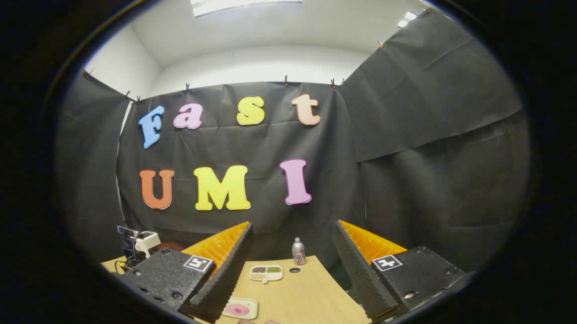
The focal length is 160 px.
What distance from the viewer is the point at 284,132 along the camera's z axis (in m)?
1.024

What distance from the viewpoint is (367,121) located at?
0.921 meters

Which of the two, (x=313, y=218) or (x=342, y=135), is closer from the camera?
(x=313, y=218)

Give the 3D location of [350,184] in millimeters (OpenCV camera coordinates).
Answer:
(418, 169, 1010)

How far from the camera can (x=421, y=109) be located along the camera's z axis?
50.5 centimetres

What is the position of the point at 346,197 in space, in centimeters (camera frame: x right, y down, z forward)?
(38.6, 26.8, 98.7)

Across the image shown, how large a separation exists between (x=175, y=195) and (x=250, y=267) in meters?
0.670

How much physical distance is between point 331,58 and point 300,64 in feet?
1.789

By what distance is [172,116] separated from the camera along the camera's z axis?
36.29 inches

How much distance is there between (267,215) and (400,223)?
2.501 feet

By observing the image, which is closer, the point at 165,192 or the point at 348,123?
the point at 165,192

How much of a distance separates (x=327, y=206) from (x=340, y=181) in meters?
0.208

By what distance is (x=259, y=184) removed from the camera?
0.933 meters

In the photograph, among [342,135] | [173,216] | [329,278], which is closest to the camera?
[329,278]

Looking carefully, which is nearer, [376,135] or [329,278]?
[329,278]

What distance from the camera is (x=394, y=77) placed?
620 mm

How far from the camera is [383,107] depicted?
75.9cm

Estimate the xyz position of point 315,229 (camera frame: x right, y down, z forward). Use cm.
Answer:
(16.6, 48.2, 91.8)

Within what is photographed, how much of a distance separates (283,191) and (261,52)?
207.0 cm

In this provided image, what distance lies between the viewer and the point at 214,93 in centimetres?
102.7

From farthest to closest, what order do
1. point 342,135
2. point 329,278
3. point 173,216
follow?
1. point 342,135
2. point 173,216
3. point 329,278

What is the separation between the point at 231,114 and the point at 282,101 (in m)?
0.389

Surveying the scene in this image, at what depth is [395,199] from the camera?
704mm
